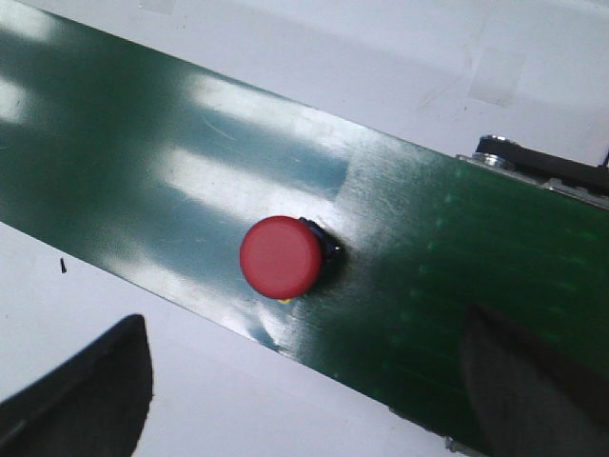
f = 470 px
To line the gripper up with the red button, it needs to move 0.5 in to the left.
